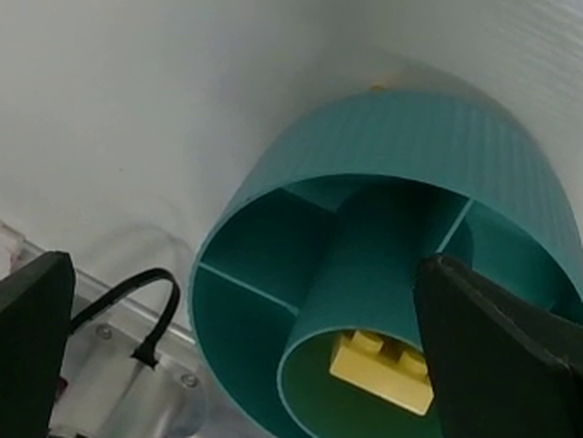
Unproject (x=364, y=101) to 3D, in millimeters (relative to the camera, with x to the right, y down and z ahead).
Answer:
(29, -47, 272)

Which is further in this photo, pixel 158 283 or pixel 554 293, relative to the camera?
pixel 158 283

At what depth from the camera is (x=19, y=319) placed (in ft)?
0.372

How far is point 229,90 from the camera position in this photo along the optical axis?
1.051 ft

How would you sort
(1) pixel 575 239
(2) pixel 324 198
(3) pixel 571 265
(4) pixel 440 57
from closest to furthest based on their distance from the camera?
(3) pixel 571 265, (1) pixel 575 239, (4) pixel 440 57, (2) pixel 324 198

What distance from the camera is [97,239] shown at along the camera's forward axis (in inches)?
15.54

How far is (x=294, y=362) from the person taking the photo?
247mm

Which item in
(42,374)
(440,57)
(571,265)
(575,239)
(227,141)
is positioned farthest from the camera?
(227,141)

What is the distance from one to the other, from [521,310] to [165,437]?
33.9 centimetres

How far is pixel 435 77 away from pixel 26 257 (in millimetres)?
269

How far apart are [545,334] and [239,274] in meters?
0.169

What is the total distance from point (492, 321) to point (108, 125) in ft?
0.925

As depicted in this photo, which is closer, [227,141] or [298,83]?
[298,83]

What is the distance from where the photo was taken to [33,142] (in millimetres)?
368

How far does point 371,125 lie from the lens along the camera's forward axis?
0.808ft

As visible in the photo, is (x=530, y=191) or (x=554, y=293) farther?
(x=554, y=293)

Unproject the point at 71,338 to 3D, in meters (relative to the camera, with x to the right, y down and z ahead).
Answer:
(-0.130, 0.070, 0.400)

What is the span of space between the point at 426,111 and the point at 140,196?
17.5 centimetres

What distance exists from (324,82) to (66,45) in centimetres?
13.2

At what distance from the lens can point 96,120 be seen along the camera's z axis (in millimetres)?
349

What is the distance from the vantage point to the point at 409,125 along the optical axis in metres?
0.244

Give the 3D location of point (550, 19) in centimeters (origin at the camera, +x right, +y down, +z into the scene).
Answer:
(10.2, -7.9, 26.8)

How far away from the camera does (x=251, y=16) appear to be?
0.297 metres
